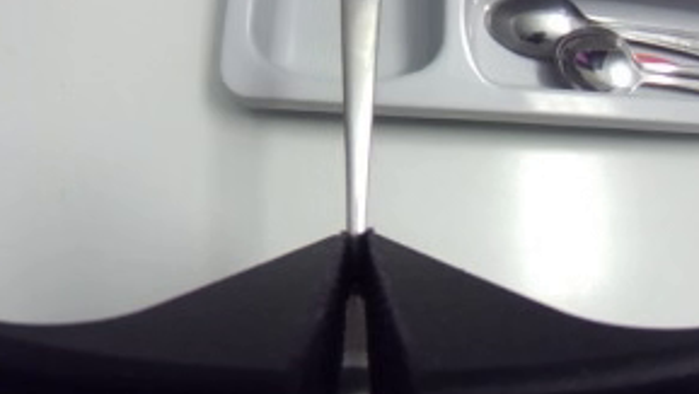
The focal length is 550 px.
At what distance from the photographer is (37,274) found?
22.4 cm

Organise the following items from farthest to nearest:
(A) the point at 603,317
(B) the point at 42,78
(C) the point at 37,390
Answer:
(B) the point at 42,78, (A) the point at 603,317, (C) the point at 37,390

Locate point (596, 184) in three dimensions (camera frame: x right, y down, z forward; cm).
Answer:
(10.5, -0.2, 21.9)

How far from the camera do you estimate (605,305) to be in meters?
0.21

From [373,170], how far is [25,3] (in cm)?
20.1

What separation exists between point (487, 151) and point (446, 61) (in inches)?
1.87

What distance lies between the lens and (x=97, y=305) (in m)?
0.22

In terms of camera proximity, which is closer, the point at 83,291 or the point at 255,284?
the point at 255,284

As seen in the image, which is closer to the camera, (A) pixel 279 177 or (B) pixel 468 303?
(B) pixel 468 303

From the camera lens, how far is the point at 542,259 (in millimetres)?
217

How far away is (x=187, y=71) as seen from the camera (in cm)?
23.2

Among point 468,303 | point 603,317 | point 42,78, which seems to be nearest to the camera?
point 468,303

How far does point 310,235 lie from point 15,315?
0.15 metres

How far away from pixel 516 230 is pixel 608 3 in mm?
112

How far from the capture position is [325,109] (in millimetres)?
205

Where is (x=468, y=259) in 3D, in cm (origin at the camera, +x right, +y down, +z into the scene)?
(4.7, 2.6, 21.9)

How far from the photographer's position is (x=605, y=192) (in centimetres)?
21.9

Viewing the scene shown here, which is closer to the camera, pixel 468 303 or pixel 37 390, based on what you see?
pixel 37 390

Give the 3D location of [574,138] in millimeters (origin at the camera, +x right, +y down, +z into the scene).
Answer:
(96, -23, 222)

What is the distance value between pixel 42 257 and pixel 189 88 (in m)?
0.11

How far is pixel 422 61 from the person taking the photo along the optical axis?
0.22 meters

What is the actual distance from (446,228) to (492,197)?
2.3cm

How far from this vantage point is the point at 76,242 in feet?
0.74
